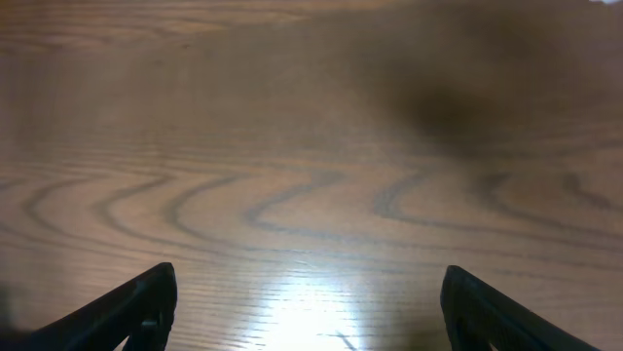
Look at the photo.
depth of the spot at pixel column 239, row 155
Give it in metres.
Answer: 0.35 m.
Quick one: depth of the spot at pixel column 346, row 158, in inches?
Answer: 13 in.
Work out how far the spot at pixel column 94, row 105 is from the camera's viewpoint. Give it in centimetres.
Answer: 40 cm.
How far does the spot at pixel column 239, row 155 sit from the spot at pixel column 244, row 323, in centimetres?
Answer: 18 cm.
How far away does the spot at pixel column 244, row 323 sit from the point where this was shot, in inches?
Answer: 13 in.
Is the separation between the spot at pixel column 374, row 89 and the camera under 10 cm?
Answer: No.
